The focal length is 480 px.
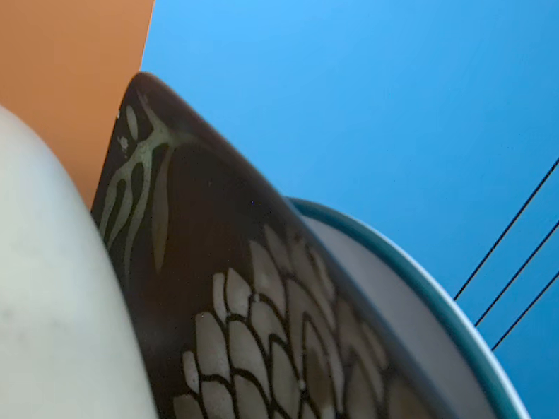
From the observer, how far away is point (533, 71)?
0.40m

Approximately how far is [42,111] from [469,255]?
367mm

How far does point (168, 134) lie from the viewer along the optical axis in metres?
0.14

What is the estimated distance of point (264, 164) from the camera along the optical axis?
0.38 m

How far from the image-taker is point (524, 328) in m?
0.52

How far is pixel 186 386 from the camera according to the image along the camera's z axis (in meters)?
0.13

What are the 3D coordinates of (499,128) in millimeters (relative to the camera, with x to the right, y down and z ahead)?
(150, -51, 409)

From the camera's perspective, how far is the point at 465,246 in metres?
0.46

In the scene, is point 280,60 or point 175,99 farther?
point 280,60

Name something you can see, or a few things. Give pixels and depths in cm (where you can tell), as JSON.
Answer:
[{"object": "teal-rimmed plate", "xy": [480, 376]}, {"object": "black floral plate", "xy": [297, 411], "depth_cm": 9.9}]

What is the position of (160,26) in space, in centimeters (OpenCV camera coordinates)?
(-7.9, -11.0, 31.4)

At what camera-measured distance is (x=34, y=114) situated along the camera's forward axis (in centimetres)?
31.5

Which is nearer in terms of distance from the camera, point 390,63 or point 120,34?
point 120,34

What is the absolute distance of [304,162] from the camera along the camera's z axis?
0.39 m

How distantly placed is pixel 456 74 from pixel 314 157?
4.04 inches

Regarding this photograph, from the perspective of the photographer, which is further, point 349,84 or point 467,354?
point 349,84

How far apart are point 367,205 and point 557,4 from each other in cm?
15.9

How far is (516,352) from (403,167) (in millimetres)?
247
